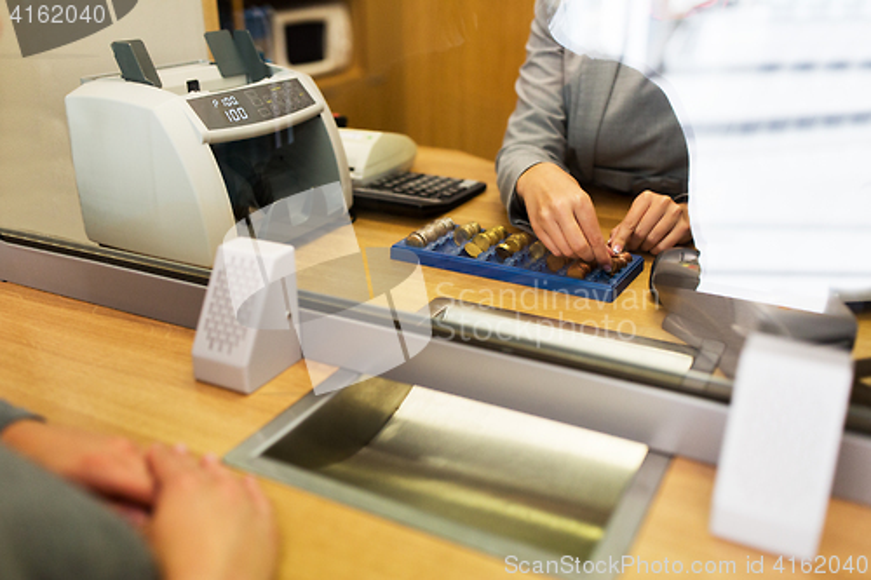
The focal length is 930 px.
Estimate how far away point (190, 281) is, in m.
0.95
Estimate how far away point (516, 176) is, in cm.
98.3
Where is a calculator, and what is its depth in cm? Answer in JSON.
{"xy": [415, 194], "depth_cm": 109.1}
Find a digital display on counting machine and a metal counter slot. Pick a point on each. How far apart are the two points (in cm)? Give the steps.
Digital display on counting machine: pixel (251, 105), depth ≈ 101.9 cm
Metal counter slot: pixel (460, 469), depth ≈ 83.6 cm
Difference across the image ≈ 42.7 cm
Depth difference = 101.9 - 83.6 = 18.3 cm
Straight-line distance = √(difference across the image² + depth difference²) = √(42.7² + 18.3²) = 46.5 cm
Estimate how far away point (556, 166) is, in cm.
94.7
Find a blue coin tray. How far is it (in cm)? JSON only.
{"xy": [518, 269], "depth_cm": 93.4}
